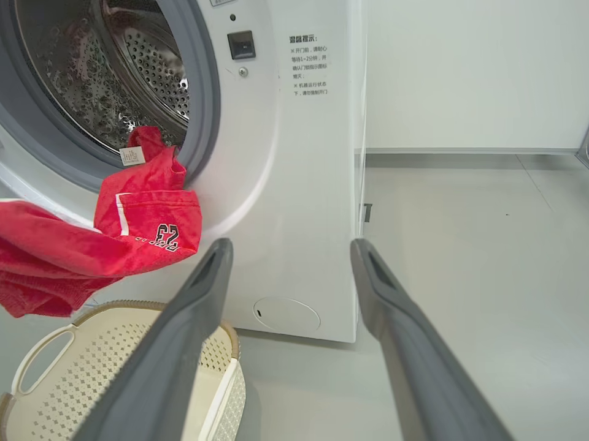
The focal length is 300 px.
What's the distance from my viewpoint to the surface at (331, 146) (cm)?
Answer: Approx. 26.8 centimeters
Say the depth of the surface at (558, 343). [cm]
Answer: Approx. 44.7 centimeters
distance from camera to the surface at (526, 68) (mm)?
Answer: Approx. 693 millimeters
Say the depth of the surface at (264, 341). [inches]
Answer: Approx. 19.7 inches
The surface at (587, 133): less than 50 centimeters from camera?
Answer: No
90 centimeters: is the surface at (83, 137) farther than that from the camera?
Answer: No
